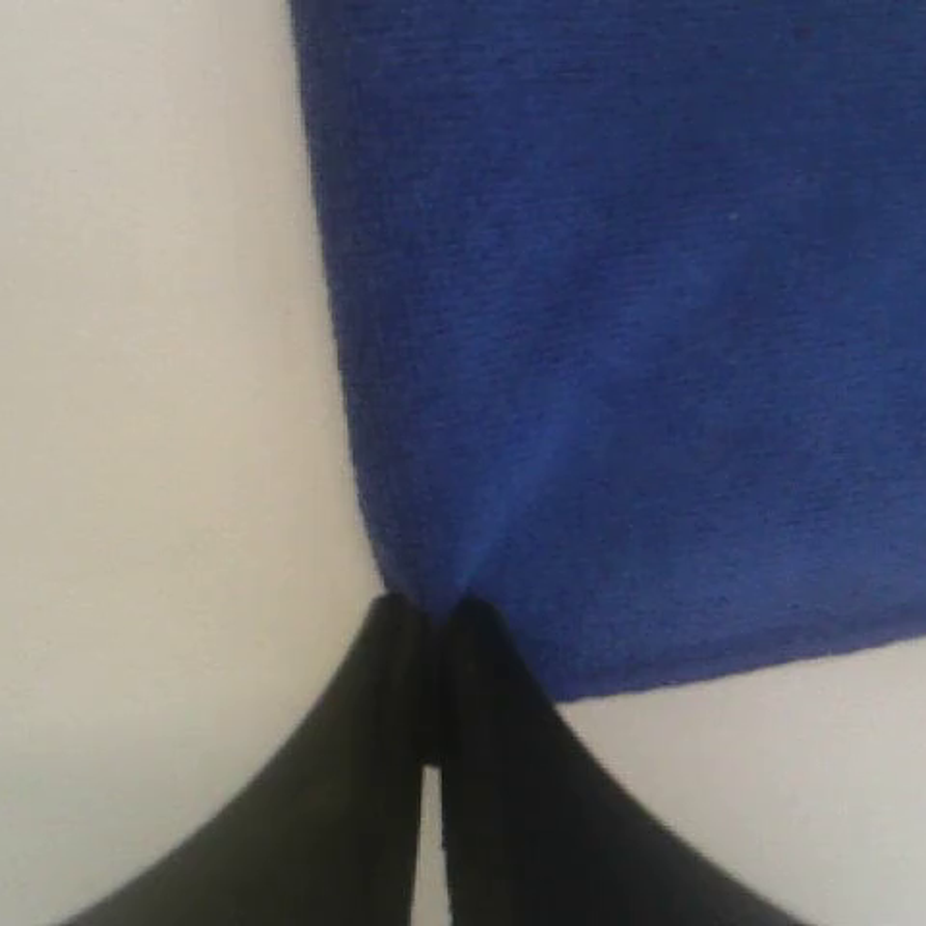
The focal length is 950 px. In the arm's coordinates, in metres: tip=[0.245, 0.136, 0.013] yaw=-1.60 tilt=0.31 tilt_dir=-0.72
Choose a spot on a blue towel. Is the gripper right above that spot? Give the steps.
Blue towel: at (691, 269)
Where the gripper would land: (419, 665)
Gap right in the picture: about 0.033 m
Gap up in the picture: about 0.052 m
Picture right, in the arm's axes = (cos(yaw), sin(yaw)) = (cos(-1.60), sin(-1.60)) = (-0.029, -1.000)
Picture up, in the arm's axes = (-sin(yaw), cos(yaw)) = (1.000, -0.029)
Move = gap right * picture right + gap up * picture up = 0.033 * (-0.029, -1.000) + 0.052 * (1.000, -0.029) = (0.051, -0.035) m
Target = tip + move = (0.245, 0.136) + (0.051, -0.035) = (0.296, 0.101) m
Distance to move = sqrt(0.051^2 + (-0.035)^2) = 0.062 m
Lined up (within 0.02 m)? 0.062 >= 0.02, so no
